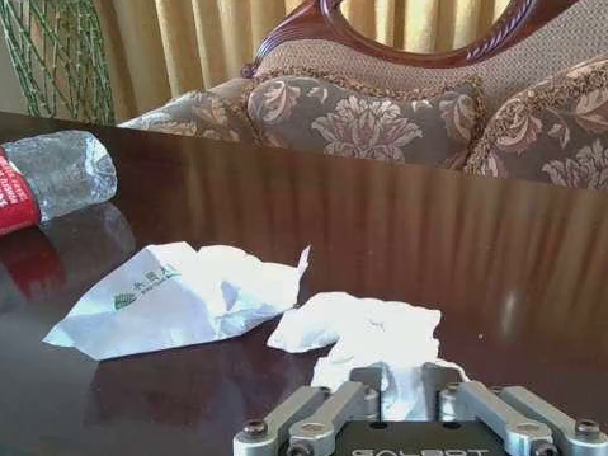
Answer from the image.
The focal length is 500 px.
[request] Estimate depth: the bottle. Reply in plain English.
[reply] The bottle has a depth from the camera of 13.9 inches.
[request] What is the longest measurement of the flatter wad? Reply in plain English.
[reply] Based on the photo, the length of the flatter wad is estimated at 5.1 inches.
